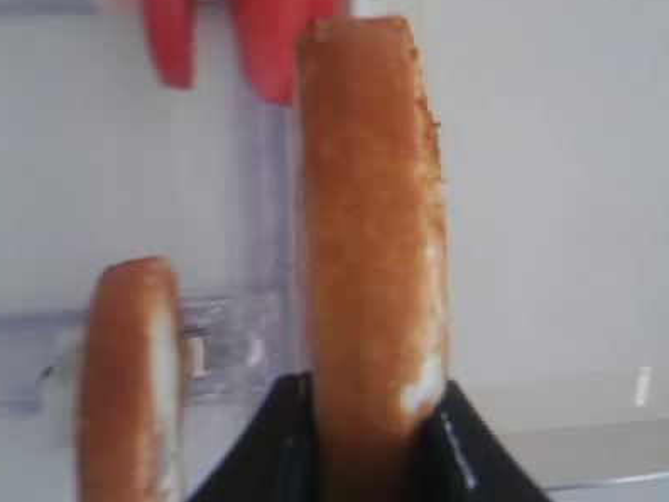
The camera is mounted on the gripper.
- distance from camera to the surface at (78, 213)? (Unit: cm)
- Its depth is about 26.9 cm.
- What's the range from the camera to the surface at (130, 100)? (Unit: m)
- Maybe 0.261 m.
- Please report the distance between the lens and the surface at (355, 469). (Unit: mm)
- Roughly 98 mm from the viewpoint.
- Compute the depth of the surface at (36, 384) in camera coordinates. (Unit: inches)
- Estimated at 11.1 in.
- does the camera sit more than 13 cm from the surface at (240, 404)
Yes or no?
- Yes.
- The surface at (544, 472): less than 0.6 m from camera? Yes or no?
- Yes.
